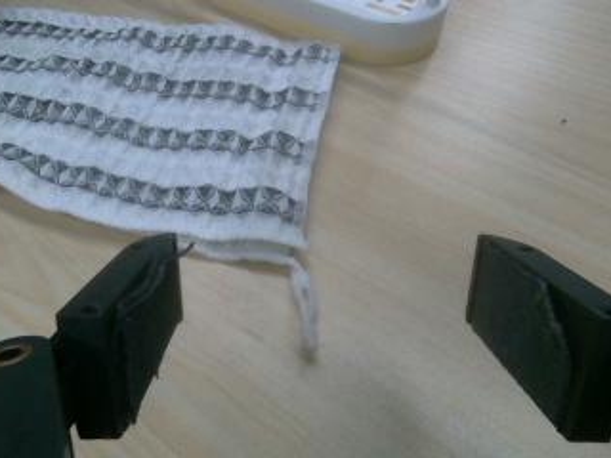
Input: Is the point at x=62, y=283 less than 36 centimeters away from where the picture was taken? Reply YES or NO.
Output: YES
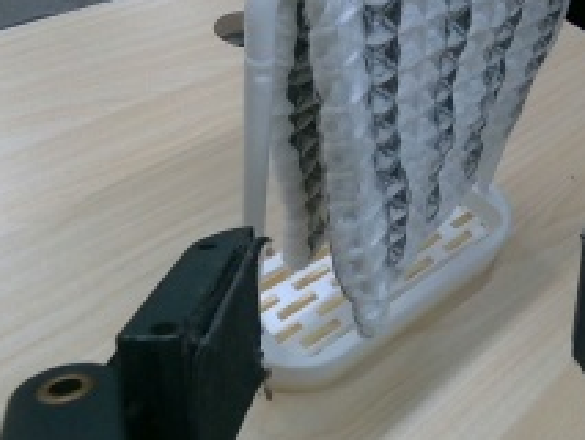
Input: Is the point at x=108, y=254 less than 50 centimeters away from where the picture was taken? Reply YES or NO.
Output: YES
